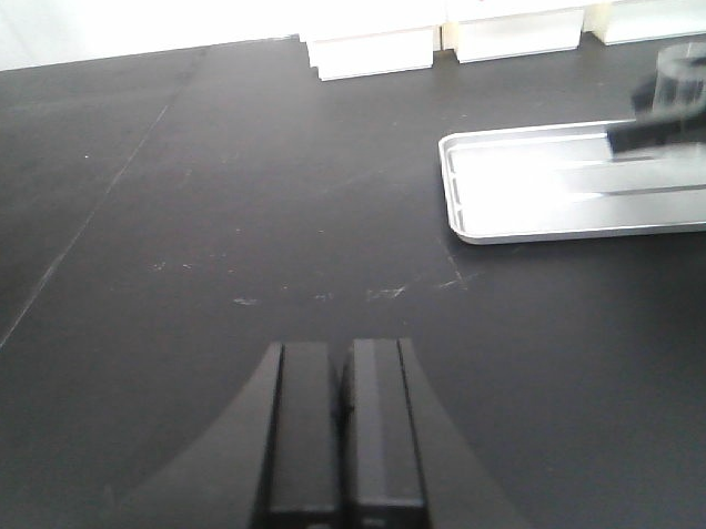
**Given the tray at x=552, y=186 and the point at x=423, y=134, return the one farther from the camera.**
The point at x=423, y=134.

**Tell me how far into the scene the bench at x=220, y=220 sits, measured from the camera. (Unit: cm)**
41.9 centimetres.

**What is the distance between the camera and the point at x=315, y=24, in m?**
0.546 metres.

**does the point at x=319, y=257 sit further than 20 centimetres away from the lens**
Yes.

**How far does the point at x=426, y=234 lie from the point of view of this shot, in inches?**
14.6 inches.

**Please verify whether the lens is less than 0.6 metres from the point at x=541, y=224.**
Yes.

